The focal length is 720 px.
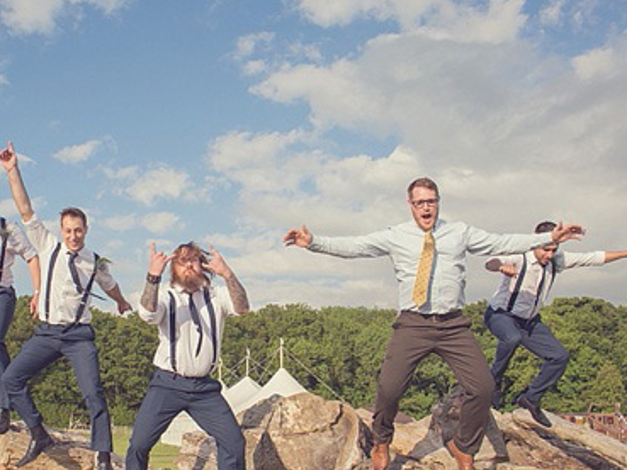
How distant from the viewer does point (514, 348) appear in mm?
9678

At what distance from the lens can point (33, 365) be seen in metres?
6.96

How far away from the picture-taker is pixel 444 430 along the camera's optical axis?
9.20 m

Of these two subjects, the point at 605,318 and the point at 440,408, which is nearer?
the point at 440,408

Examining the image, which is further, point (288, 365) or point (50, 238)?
point (288, 365)

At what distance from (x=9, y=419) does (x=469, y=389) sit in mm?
4829

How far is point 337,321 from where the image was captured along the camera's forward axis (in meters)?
77.2

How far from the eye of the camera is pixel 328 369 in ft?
238

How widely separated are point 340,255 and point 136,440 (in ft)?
8.43

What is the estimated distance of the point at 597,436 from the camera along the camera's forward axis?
1123 cm

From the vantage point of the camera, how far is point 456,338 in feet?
22.4

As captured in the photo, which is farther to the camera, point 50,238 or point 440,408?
point 440,408

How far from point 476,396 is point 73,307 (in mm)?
4068

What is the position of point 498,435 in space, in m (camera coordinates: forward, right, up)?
(9.60, 2.42, -2.64)

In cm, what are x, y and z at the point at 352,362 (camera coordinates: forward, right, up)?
(7371, 394, -1309)

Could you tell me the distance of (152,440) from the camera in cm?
631

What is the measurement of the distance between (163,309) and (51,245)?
1.76 m

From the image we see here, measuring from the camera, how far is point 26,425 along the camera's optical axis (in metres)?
7.19

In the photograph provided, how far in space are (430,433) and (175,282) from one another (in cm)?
394

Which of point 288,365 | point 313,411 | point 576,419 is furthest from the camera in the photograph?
point 288,365

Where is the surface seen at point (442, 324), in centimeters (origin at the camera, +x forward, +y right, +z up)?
(680, 119, -84)

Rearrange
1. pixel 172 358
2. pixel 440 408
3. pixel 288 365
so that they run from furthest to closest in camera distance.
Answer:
1. pixel 288 365
2. pixel 440 408
3. pixel 172 358

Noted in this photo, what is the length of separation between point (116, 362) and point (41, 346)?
62.6 meters
